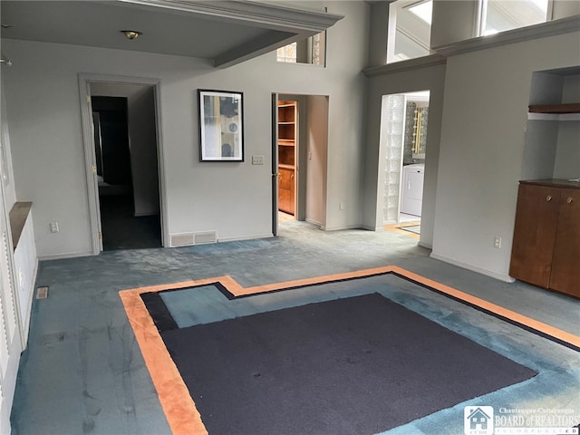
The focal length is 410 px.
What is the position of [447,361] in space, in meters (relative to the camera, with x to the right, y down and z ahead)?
(0.99, 0.91, 2.61)

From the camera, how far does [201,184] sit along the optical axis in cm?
540

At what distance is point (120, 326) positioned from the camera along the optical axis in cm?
303

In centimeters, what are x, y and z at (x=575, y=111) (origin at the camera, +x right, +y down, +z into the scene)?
(248, -93, 359)

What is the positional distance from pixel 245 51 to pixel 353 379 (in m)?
3.44

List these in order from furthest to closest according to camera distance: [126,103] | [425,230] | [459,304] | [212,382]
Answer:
[126,103] > [425,230] > [459,304] > [212,382]

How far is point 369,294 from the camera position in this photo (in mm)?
3721

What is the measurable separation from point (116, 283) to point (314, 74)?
12.7ft

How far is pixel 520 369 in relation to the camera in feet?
8.25

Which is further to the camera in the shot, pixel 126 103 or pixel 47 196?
pixel 126 103

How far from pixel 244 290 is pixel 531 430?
243 centimetres

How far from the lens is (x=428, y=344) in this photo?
2812mm

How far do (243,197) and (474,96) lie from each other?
3072mm

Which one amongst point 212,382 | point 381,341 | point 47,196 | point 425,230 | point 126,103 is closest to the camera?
point 212,382

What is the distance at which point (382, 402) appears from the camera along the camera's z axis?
7.19ft

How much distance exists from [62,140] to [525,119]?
4777mm

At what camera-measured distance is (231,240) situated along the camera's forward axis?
5.69m

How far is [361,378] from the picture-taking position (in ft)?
7.91

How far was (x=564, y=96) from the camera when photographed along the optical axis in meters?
4.04

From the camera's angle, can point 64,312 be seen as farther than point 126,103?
No

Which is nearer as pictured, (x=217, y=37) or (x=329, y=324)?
(x=329, y=324)

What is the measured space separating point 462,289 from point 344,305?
1245 mm

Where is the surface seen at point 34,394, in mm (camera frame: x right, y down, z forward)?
(-1379, 958, 2234)
